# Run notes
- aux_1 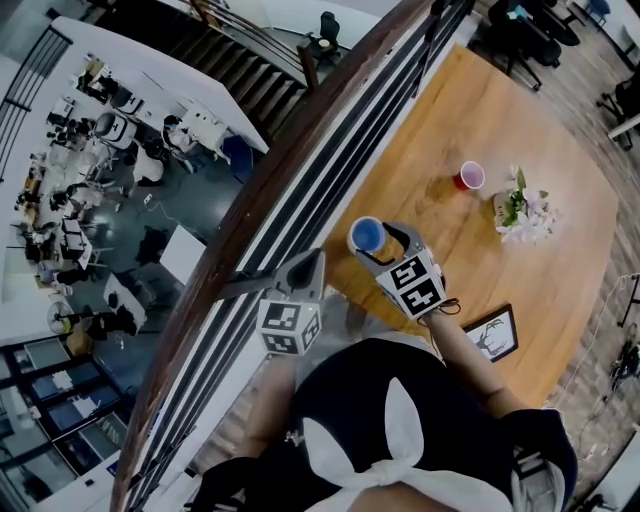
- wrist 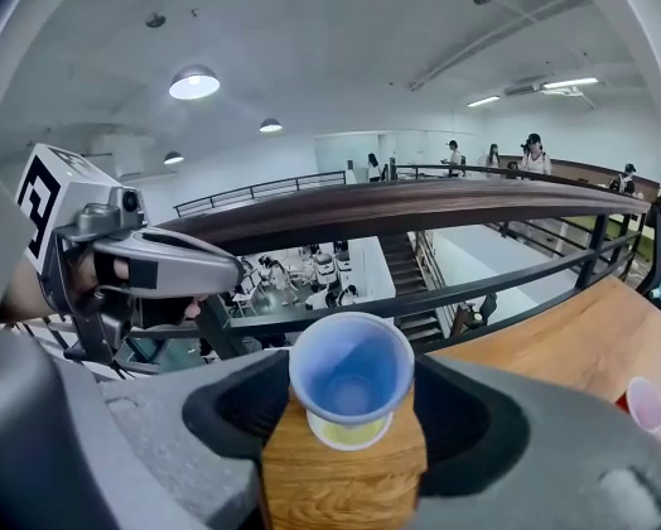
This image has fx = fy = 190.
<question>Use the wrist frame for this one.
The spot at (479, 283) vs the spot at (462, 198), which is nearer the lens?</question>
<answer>The spot at (462, 198)</answer>
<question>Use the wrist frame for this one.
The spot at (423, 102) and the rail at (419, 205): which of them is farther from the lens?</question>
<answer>The spot at (423, 102)</answer>
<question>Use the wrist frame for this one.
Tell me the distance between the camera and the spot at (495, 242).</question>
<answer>Approx. 7.4 ft</answer>
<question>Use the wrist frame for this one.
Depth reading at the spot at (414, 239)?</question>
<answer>Approx. 16.1 ft</answer>
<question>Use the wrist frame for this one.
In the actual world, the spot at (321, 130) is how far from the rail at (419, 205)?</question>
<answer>Approx. 18.6 ft</answer>
